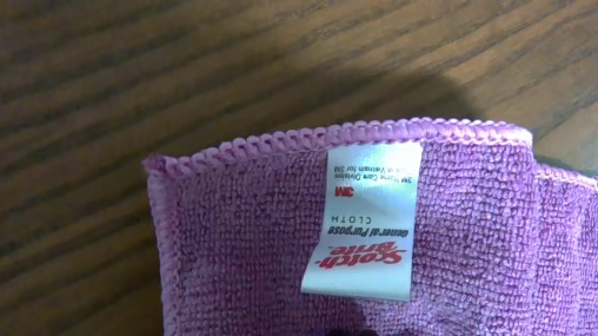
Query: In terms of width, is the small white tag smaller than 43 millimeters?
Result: Yes.
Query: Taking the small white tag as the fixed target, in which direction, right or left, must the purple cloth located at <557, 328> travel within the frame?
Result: Left.
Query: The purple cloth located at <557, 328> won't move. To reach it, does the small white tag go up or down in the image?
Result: Down.
